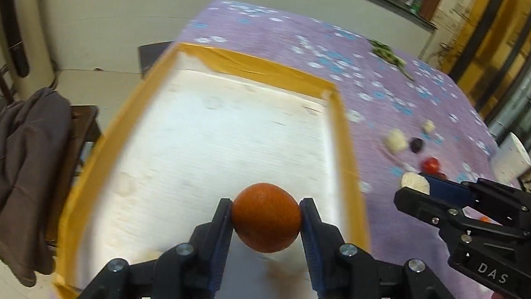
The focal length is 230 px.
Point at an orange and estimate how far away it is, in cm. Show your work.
Position in the image: (265, 214)
Endpoints: (237, 195), (294, 240)
Size in the image = √((294 − 237)² + (240 − 195)²) = 73 px
True size ≈ 3.5 cm
Distance from the camera = focal length × true size / size in the image = 230 × 3.5 / 73 = 11.0 cm
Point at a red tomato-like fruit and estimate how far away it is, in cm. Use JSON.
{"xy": [430, 166], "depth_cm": 28.0}
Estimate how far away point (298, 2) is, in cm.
109.0
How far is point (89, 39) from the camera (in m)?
1.152
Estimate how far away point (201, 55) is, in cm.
29.3
